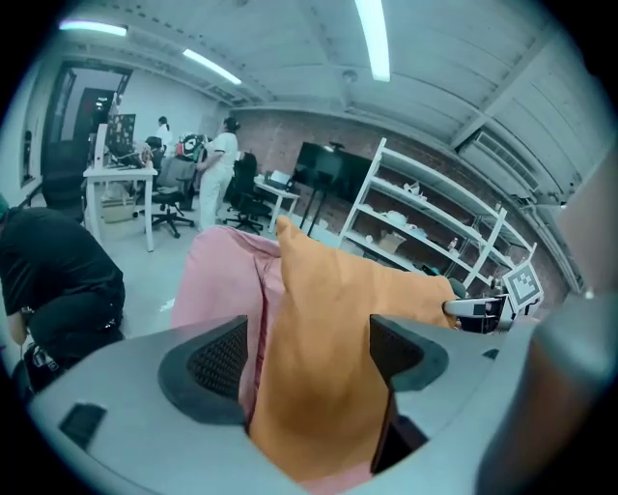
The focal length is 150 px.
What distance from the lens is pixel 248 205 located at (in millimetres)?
1926

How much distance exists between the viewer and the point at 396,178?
209.0 cm

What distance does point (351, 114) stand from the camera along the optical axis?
206.6 cm

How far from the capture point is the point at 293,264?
0.14 meters

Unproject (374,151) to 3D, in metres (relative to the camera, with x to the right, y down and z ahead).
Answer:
(1.084, -1.636, 2.162)

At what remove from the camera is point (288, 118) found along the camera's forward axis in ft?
8.52

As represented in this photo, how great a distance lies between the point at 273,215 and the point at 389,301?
7.888ft

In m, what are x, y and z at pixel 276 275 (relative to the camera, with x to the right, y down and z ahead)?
(-0.060, 0.050, 0.242)

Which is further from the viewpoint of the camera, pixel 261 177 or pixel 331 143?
pixel 261 177

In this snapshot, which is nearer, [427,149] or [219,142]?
[219,142]

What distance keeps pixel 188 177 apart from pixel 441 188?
331.1 cm

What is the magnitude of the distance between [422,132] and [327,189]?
74.08 inches

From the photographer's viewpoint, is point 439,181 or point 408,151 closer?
point 439,181

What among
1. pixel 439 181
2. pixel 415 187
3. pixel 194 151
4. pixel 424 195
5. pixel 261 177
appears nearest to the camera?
pixel 194 151

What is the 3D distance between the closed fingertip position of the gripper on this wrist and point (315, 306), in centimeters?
1.4

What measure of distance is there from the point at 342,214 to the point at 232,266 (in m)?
2.58

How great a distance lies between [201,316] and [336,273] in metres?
0.17

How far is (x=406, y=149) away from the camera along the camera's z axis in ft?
6.38

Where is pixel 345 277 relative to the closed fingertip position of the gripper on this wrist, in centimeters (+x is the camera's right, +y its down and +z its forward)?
(2.5, -2.1, 3.1)

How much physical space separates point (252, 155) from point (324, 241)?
78.12 inches

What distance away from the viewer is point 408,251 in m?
2.23

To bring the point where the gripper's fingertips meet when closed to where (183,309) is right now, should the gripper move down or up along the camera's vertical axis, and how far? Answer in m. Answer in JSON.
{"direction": "down", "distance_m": 0.025}

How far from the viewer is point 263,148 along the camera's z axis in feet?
9.68

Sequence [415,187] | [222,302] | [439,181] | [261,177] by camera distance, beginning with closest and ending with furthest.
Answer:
[222,302]
[439,181]
[415,187]
[261,177]

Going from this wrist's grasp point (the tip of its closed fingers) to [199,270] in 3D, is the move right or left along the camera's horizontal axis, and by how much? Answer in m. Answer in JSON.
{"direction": "left", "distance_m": 0.152}

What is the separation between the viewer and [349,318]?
12.2 cm

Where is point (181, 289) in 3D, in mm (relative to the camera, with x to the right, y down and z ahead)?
(-165, 56, 145)
